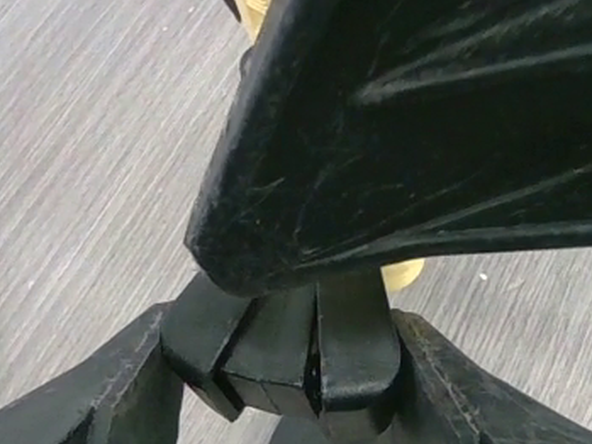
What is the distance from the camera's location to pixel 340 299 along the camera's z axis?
12.4cm

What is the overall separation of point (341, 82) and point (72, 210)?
0.372 m

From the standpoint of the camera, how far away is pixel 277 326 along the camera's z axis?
0.123 m

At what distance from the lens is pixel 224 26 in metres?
0.463

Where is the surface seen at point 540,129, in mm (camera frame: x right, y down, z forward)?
(24, -9, 73)

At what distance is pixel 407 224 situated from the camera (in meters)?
0.084

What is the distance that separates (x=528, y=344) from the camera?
0.331 m

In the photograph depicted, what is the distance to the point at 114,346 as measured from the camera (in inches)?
4.58

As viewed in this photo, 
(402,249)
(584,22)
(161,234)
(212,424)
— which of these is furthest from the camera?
(161,234)

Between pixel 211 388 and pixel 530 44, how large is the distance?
0.081m

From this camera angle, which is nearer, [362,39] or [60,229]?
[362,39]

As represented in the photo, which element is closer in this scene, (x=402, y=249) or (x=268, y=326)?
(x=402, y=249)

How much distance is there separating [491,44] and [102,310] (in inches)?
13.53

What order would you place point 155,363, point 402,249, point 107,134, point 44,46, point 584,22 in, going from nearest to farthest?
point 584,22 < point 402,249 < point 155,363 < point 107,134 < point 44,46

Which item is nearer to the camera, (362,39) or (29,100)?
(362,39)

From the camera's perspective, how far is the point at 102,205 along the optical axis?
0.416m

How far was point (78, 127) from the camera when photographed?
0.447 metres

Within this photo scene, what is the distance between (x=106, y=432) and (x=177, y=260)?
1.002 feet

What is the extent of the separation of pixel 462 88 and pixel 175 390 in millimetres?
87

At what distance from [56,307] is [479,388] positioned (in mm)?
330

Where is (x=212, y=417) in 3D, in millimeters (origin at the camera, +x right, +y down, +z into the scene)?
(-39, 92, 344)

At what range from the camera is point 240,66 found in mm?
445

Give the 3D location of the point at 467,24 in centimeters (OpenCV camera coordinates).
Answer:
(1.5, -1.8, 6.6)
